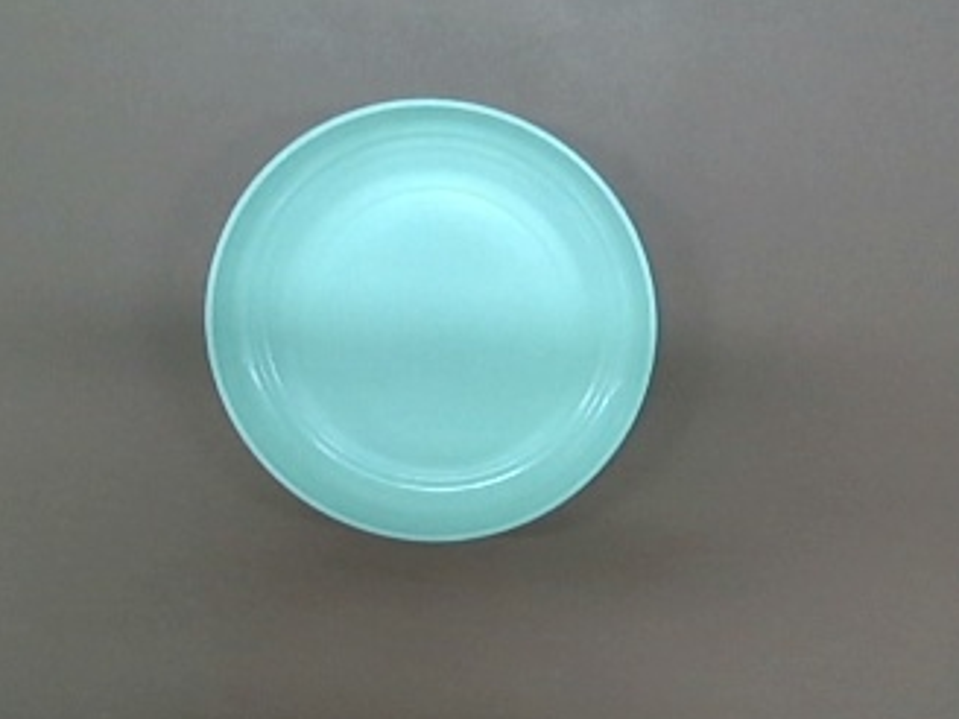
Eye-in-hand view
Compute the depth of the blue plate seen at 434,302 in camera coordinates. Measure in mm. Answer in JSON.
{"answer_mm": 517}
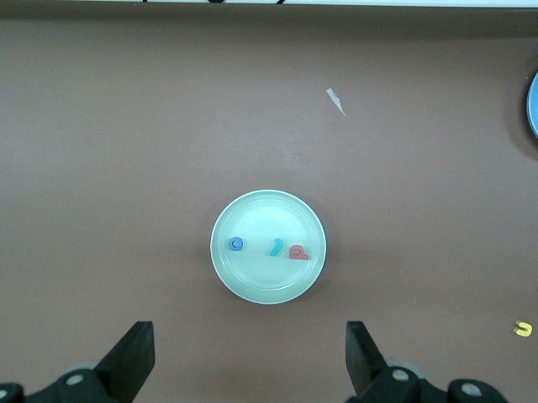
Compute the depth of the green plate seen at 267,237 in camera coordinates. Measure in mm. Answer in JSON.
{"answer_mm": 575}
